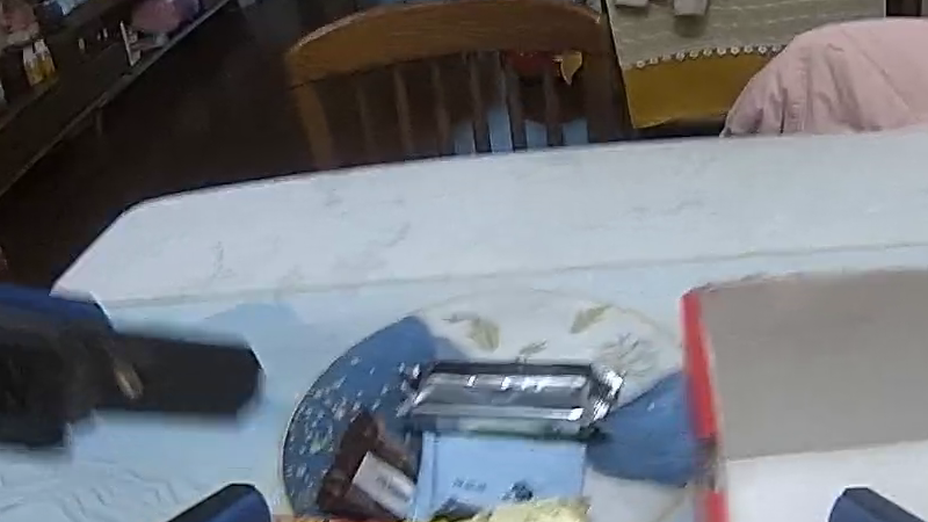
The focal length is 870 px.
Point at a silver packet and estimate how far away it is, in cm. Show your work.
Location: (548, 400)
Endpoints: (406, 394), (614, 402)
Size in the image = sqrt((614 - 406)**2 + (402 - 394)**2) = 208 px
Physical size ~ 11.8 cm
Depth = focal length * physical size / size in the image = 870 * 11.8 / 208 = 49.4 cm
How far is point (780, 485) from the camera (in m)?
0.419
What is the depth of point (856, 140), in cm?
71.4
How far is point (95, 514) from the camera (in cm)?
45.1
